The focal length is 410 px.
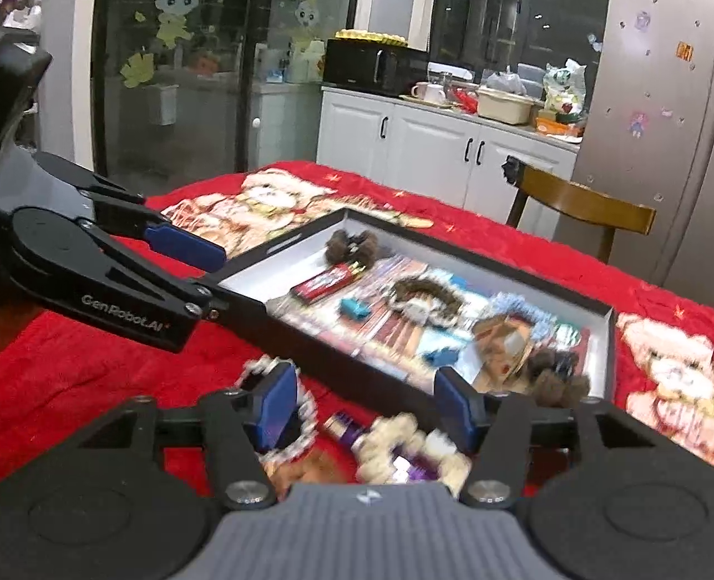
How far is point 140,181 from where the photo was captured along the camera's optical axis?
1569 millimetres

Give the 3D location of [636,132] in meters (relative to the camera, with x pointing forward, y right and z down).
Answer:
(1.030, 0.891, -0.496)

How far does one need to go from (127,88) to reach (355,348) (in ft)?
5.13

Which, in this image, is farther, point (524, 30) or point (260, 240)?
point (524, 30)

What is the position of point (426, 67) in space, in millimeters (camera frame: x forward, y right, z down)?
(1962, 368, -1183)

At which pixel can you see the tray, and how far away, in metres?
(604,348), 0.322 metres

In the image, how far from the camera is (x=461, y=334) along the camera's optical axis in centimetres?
34.9

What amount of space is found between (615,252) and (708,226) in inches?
14.42

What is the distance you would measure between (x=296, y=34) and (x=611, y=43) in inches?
61.30

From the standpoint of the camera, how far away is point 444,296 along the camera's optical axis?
38.1 cm

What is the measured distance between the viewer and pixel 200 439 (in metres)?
0.09

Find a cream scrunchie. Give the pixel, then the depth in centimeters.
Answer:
[402, 448], 23.0 centimeters

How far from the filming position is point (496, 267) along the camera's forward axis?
0.41 meters

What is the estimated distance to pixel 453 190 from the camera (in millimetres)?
1851

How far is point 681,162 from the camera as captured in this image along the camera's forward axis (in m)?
0.97

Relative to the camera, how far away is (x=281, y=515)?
53mm

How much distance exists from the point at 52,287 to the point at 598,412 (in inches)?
6.70

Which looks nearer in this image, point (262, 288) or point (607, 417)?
point (607, 417)

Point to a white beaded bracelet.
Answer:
[305, 420]

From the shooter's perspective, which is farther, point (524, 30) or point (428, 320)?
point (524, 30)
